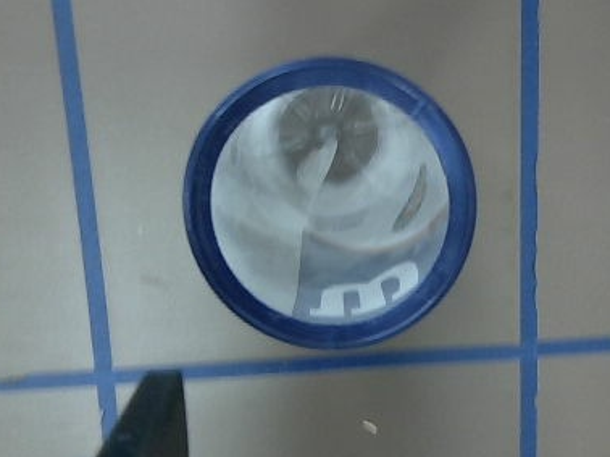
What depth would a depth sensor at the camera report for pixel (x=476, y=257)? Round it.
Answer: Pixel (x=476, y=257) sits about 43 centimeters away.
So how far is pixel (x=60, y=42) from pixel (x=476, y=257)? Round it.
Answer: Estimated: 25 centimeters.
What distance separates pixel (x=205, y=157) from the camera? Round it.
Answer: It's about 35 centimeters away.
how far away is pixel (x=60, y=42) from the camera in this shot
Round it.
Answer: About 40 centimeters.
